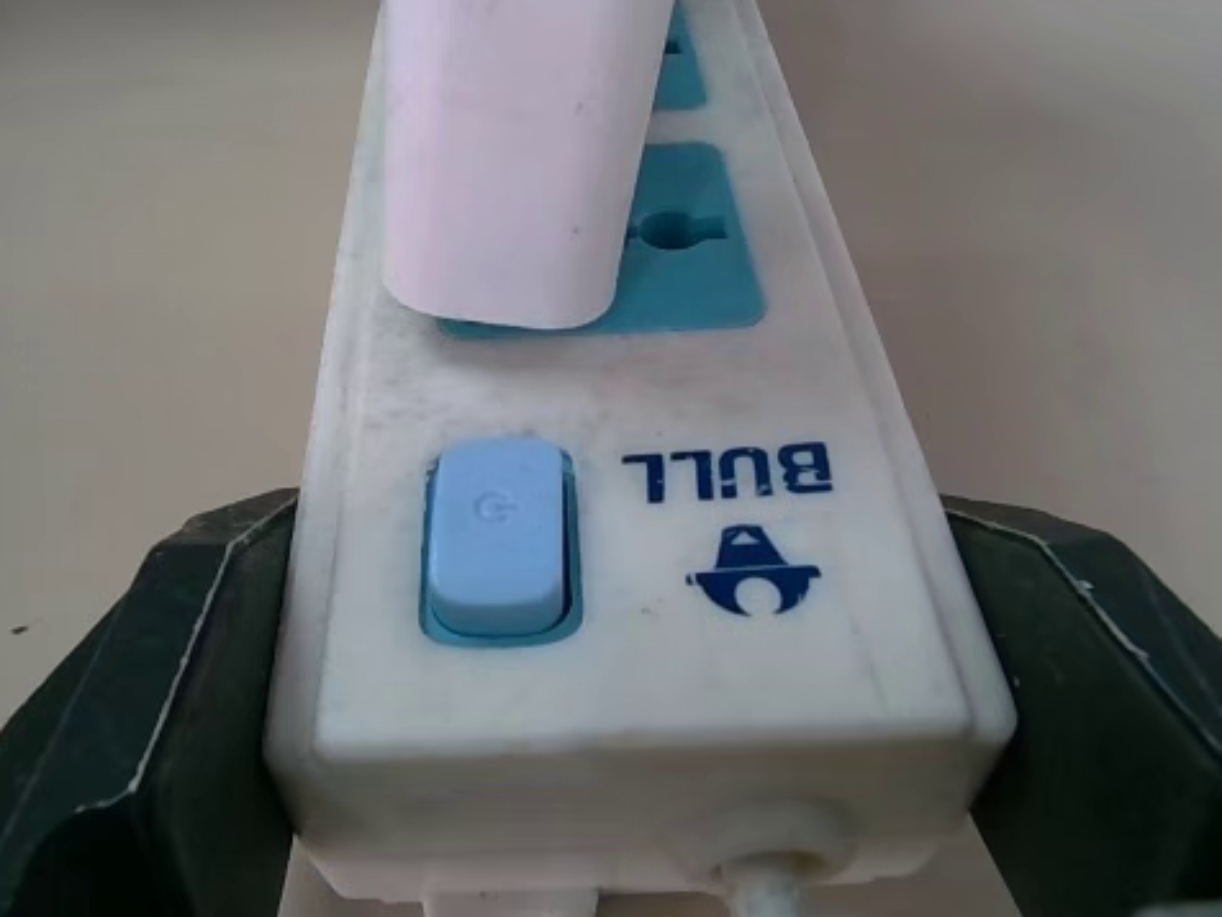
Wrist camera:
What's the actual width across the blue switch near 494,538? 0.5 inches
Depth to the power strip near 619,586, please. 3.1 inches
